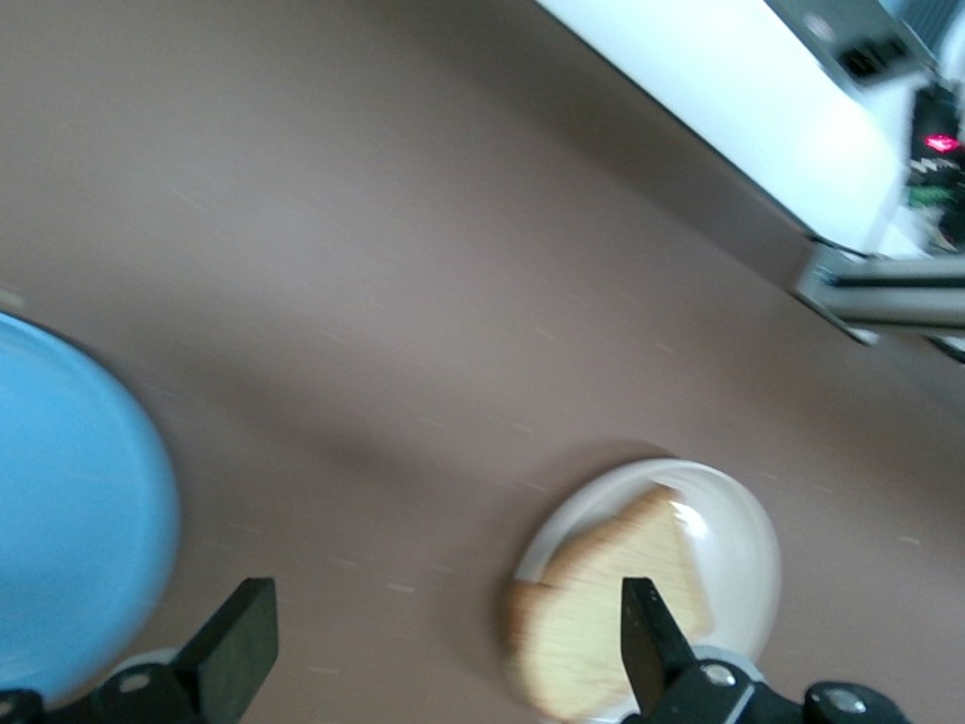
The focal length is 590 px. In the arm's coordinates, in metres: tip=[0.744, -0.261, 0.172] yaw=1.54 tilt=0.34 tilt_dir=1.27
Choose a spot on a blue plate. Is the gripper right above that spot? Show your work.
Blue plate: pixel (88, 498)
Where the gripper would land: (367, 426)
Error right in the picture ≈ -0.138 m
Error up in the picture ≈ -0.018 m
Picture right, in the arm's axes = (cos(yaw), sin(yaw)) = (cos(1.54), sin(1.54)) = (0.031, 1.000)
Picture up, in the arm's axes = (-sin(yaw), cos(yaw)) = (-1.000, 0.031)
Move = error right · picture right + error up · picture up = -0.138 · (0.031, 1.000) + (-0.018) · (-1.000, 0.031) = (0.014, -0.139) m
Target = tip + move = (0.744, -0.261) + (0.014, -0.139) = (0.758, -0.400) m
Length of the move = √(0.014² + (-0.139)²) = 0.140 m
Lined up (within 0.02 m)? 0.140 ≥ 0.02, so no
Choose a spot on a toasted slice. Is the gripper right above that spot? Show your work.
Toasted slice: pixel (567, 664)
Where the gripper would land: (367, 426)
Error right in the picture ≈ 0.114 m
Error up in the picture ≈ -0.162 m
Picture right, in the arm's axes = (cos(yaw), sin(yaw)) = (cos(1.54), sin(1.54)) = (0.031, 1.000)
Picture up, in the arm's axes = (-sin(yaw), cos(yaw)) = (-1.000, 0.031)
Move = error right · picture right + error up · picture up = 0.114 · (0.031, 1.000) + (-0.162) · (-1.000, 0.031) = (0.166, 0.109) m
Target = tip + move = (0.744, -0.261) + (0.166, 0.109) = (0.910, -0.152) m
Length of the move = √(0.166² + 0.109²) = 0.199 m
Lined up (within 0.02 m)? 0.199 ≥ 0.02, so no
